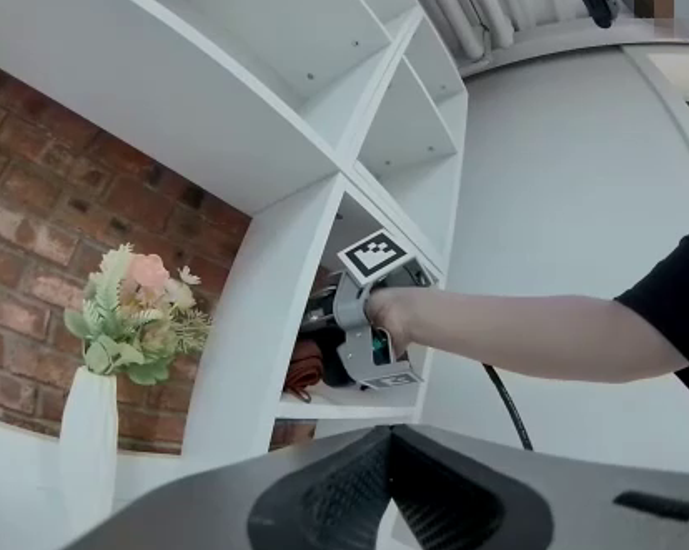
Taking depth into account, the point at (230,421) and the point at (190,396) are 0.253 m apart.
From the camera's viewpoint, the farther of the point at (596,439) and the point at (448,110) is the point at (448,110).
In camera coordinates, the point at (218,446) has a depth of 0.236 m.
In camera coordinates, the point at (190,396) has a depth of 0.412 m.
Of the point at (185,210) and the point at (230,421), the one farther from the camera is the point at (185,210).
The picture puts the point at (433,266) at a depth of 0.427 m.
